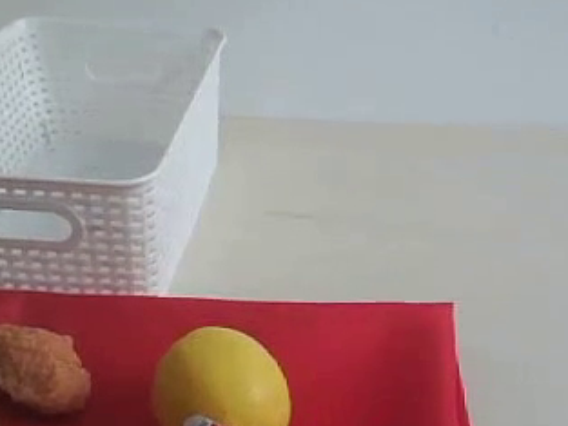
Question: Checking: how far is pixel 503,176 from my camera right now? (in cm)
Answer: About 61.6 cm

Question: How far is the lemon at pixel 222,396 from where the picture was taken? (in cm)
Answer: About 36.1 cm

Question: Let me check the distance from the lemon at pixel 222,396 to pixel 2,129. (in cm)
Answer: About 30.8 cm

Question: Please tell me the depth of pixel 8,115 as seen from the camera. (in cm)
Answer: About 60.3 cm

Question: Estimate the distance between the camera and pixel 505,410. (in cm)
Answer: About 42.3 cm

Question: So how far is pixel 503,176 from pixel 149,390? (in cm)
Answer: About 31.0 cm

